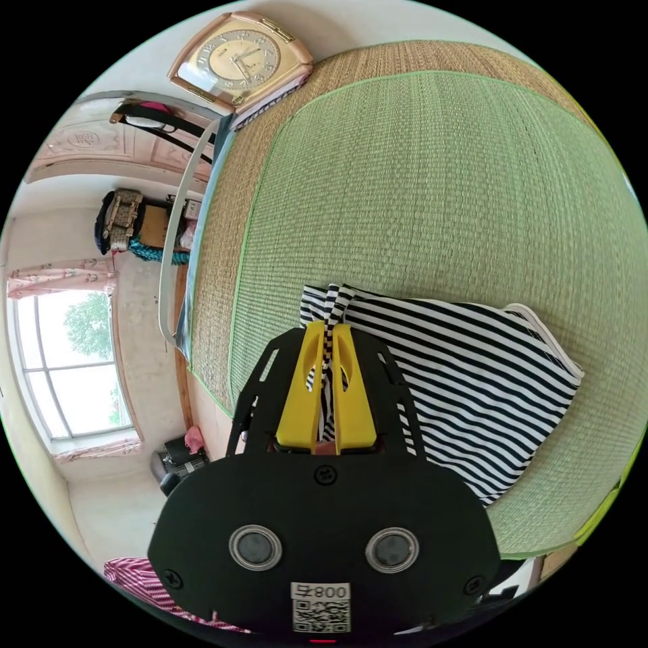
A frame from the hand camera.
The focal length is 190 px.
[request] Does the photo show a green mat?
[reply] yes
[request] I'd like the distance from the camera to the spot at 187,386. In mm, please.
[reply] 2141 millimeters
[request] Which is farther away in this picture, the spot at 298,390 or the striped shirt at 472,391?
[reply] the striped shirt at 472,391
[request] How much extra distance from the camera does the spot at 383,294 have compared with the spot at 455,370? In mm, please.
[reply] 40 millimeters
